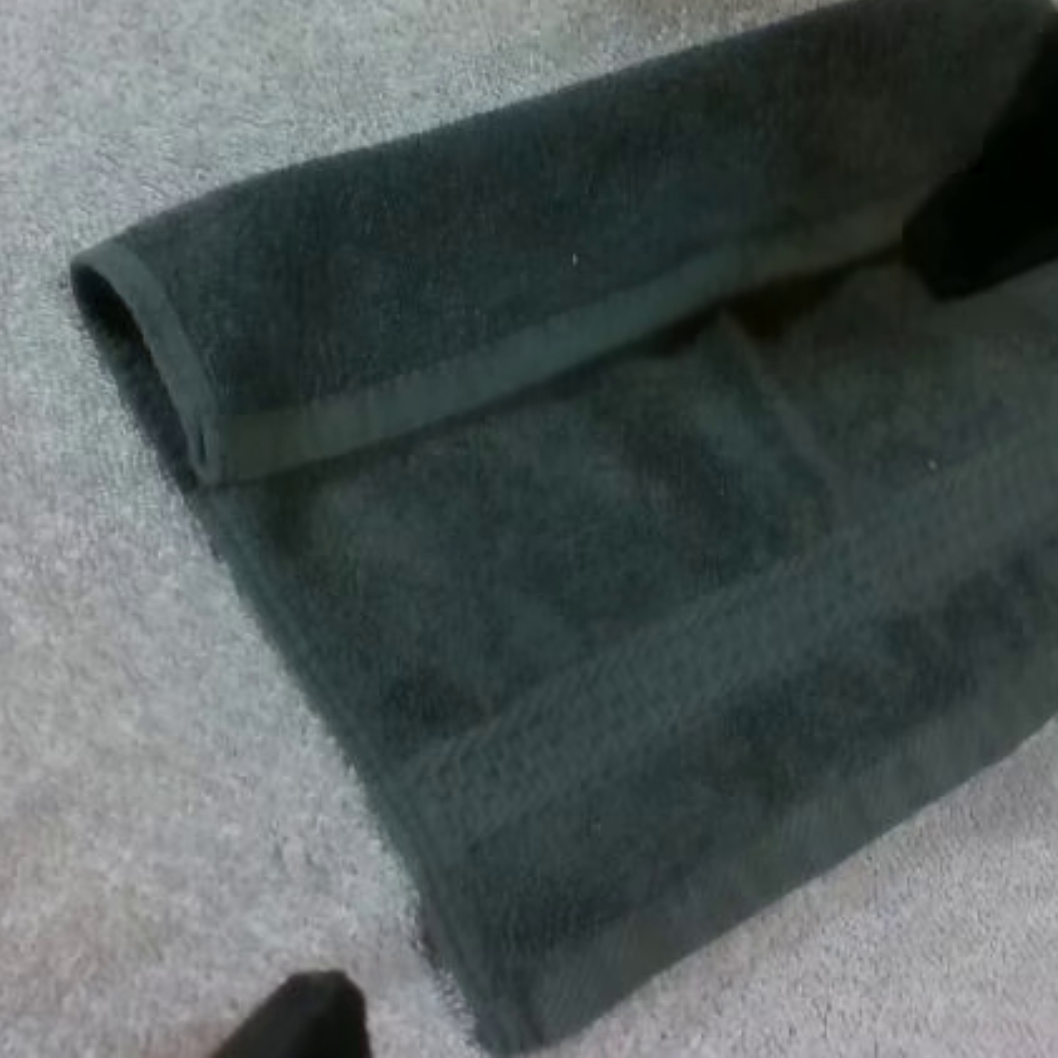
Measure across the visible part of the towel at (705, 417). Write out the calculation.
Real span ≈ 18.9 cm
Opposite edges: (534, 102), (918, 808)
Apparent span = √((918 - 534)² + (808 - 102)²) = 804 px
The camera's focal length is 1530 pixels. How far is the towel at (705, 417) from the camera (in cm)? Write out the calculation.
Depth = focal length · real span / apparent span = 1530 · 18.9 / 804 = 36.0 cm
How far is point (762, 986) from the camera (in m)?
0.338
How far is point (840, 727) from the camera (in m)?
0.362
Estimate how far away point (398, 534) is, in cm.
33.1
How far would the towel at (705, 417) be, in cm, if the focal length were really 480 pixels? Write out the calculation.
Depth = focal length · real span / apparent span = 480 · 18.9 / 804 = 11.3 cm
